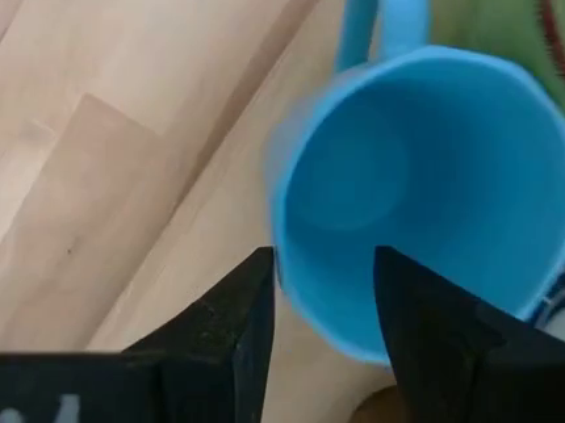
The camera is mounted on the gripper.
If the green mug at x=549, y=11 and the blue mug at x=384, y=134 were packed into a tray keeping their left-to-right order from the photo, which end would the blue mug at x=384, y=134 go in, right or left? left
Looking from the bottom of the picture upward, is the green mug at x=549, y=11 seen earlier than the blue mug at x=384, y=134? no
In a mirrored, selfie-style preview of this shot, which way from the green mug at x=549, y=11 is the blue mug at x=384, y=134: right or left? right
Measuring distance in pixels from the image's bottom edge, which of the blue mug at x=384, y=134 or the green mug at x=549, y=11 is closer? the blue mug
